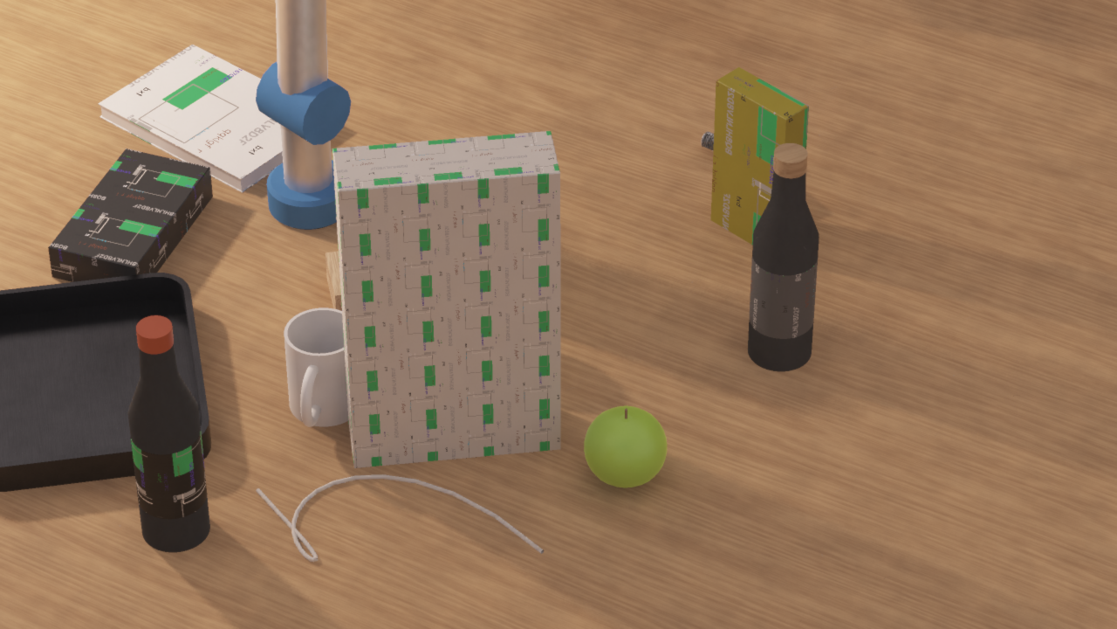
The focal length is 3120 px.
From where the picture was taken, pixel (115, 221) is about three hundred two centimetres away.
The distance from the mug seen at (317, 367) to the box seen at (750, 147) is forty-nine centimetres.
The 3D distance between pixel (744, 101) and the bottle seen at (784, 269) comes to twenty-one centimetres.
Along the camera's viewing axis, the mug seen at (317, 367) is two hundred eighty centimetres out.
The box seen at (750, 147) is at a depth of two hundred ninety-eight centimetres.
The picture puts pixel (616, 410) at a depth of two hundred seventy-six centimetres.
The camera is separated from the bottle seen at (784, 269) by two hundred eighty-three centimetres.
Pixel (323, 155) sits three hundred four centimetres from the camera.
